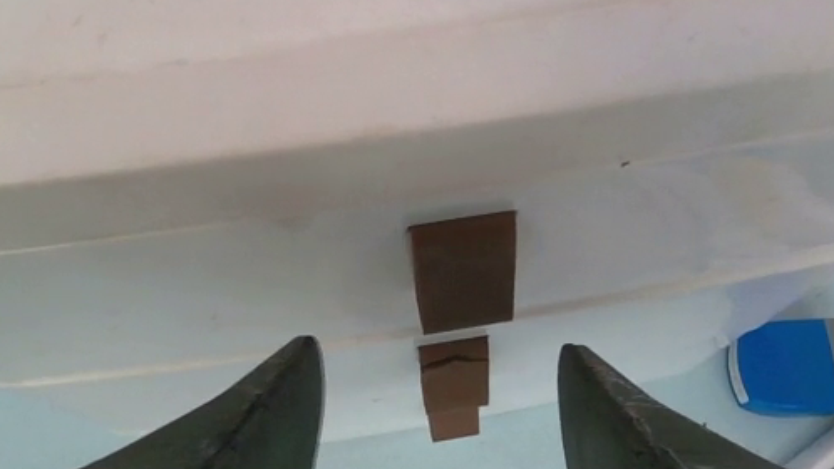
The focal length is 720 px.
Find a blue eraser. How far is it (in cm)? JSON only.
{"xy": [794, 377], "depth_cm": 32.2}
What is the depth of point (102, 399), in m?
0.209
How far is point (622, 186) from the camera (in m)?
0.134
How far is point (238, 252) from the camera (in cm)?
13.3
